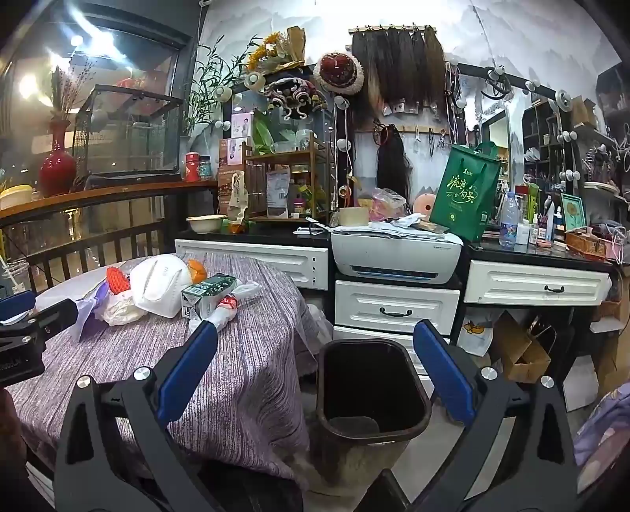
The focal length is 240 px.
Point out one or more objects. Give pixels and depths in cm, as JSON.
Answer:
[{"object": "dark bin", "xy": [370, 390], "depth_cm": 59.0}]

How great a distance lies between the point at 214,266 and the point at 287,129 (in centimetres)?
81.4

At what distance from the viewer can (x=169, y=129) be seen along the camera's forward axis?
1129 millimetres

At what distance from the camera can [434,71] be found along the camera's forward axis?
0.77 metres

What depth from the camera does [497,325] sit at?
910 millimetres

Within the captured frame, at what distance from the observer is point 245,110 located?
1.17 metres

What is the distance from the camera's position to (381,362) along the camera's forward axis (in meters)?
0.57

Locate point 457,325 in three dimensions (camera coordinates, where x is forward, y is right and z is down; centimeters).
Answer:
(71.5, 48.9, 24.5)

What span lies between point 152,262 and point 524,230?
114.6 centimetres

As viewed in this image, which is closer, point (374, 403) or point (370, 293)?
point (374, 403)

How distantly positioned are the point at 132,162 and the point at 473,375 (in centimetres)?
146.8

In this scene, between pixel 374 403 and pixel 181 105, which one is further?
pixel 181 105

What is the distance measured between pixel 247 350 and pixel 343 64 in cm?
103.8

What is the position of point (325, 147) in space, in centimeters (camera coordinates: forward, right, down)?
(103.8, 4.1, -49.3)

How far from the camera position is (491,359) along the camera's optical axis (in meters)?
0.85

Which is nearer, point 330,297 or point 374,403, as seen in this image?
point 374,403

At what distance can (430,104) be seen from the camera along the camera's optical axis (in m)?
0.87

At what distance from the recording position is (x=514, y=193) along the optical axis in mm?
619
